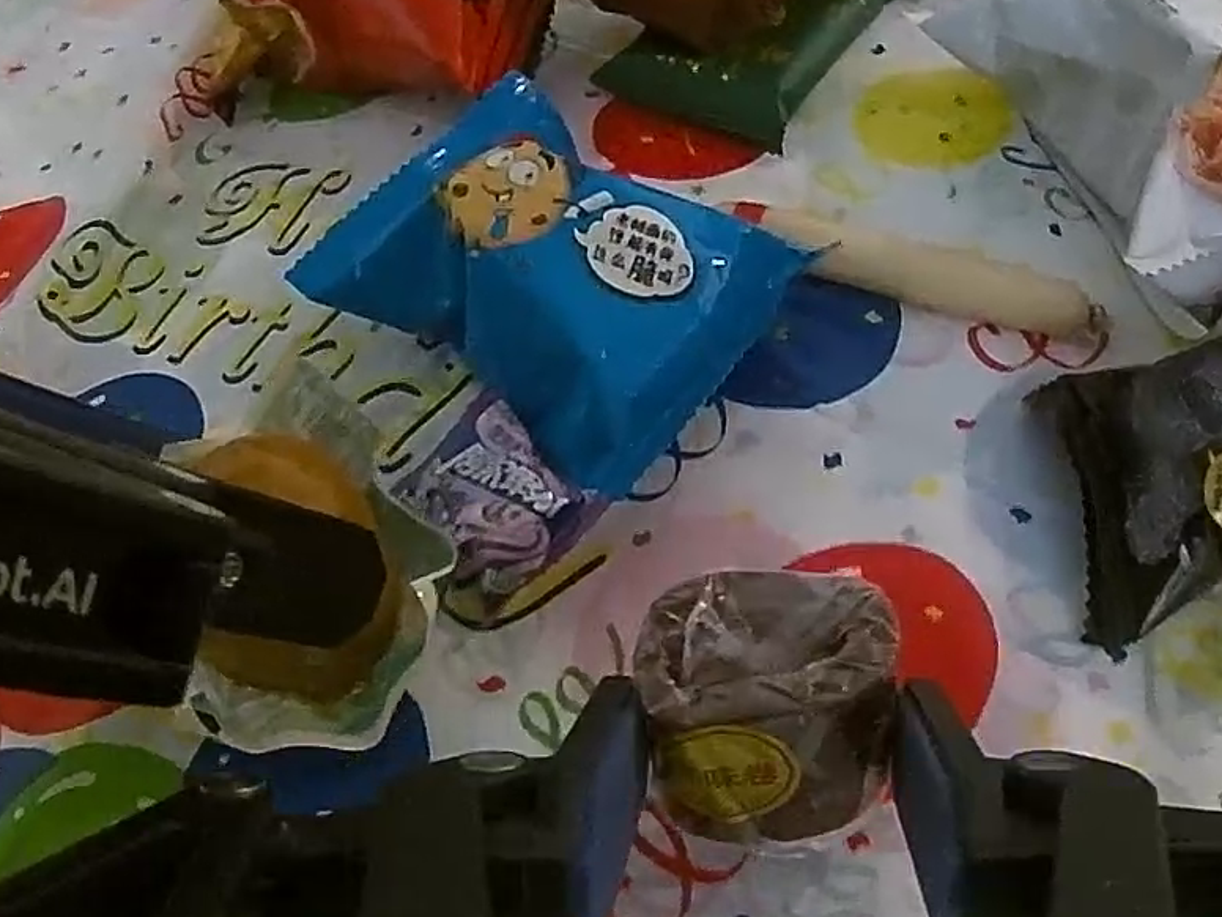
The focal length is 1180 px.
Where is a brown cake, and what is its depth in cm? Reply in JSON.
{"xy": [762, 684], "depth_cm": 13.0}
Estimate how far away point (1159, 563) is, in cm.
18.3
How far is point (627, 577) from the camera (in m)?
0.192
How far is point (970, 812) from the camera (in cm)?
9.7
